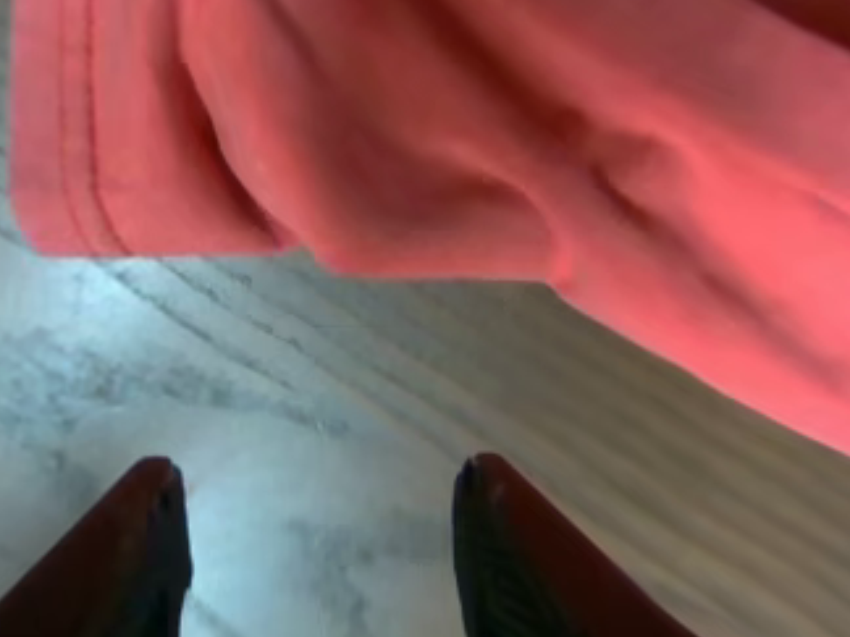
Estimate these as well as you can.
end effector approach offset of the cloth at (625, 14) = 114 mm
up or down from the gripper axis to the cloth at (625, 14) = up
